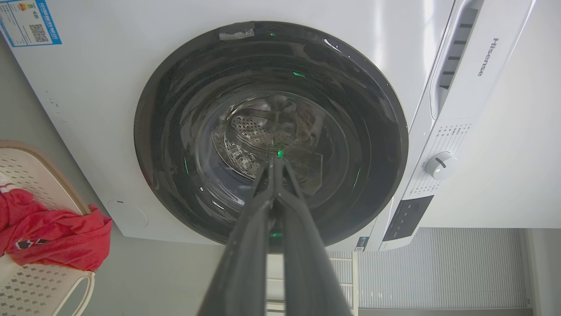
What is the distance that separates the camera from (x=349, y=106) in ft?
1.125

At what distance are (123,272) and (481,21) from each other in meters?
1.010

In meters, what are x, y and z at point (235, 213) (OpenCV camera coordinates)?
(-0.104, 0.144, 0.503)

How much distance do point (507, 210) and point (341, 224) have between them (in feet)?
1.769

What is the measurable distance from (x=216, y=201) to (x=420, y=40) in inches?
19.27

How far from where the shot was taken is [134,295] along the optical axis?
66.1 centimetres

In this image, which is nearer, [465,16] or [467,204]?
[465,16]

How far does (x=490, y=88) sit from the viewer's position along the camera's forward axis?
370 mm

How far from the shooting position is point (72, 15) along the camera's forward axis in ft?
1.048

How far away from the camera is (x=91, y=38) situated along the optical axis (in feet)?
1.102

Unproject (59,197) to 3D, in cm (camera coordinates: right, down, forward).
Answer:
(-39.4, 8.3, 36.6)

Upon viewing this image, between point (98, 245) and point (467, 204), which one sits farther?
point (467, 204)

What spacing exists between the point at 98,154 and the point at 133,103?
173mm

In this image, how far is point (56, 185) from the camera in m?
0.354

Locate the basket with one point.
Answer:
(30,169)

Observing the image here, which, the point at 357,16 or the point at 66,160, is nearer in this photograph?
the point at 357,16

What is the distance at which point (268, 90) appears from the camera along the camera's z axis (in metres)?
0.347

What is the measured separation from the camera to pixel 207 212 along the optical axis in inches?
19.22
